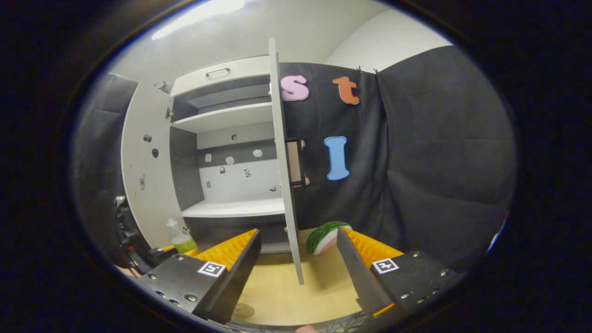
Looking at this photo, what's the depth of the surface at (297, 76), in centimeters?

87.3 cm.

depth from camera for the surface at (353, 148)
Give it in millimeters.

1001 mm.

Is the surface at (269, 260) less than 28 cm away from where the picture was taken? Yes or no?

No.

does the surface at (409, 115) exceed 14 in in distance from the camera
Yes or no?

Yes.

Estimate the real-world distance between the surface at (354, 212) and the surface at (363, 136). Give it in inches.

25.6 in.

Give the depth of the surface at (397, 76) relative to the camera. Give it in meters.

0.729 m.

